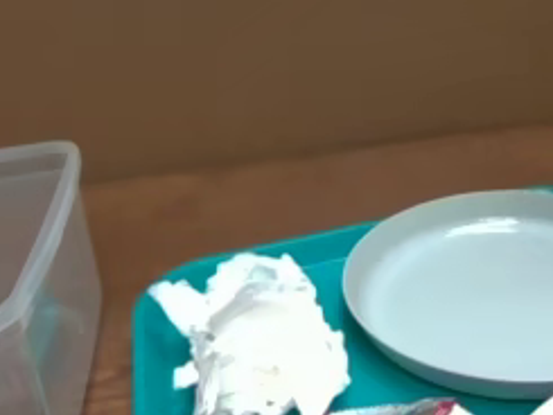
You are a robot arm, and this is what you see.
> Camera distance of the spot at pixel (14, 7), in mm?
580
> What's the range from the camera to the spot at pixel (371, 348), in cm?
38.0
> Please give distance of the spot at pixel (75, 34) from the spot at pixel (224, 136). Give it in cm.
13.7
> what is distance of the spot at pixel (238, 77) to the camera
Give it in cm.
60.2
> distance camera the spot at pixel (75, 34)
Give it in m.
0.588
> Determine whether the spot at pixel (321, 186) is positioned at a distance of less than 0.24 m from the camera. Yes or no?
no
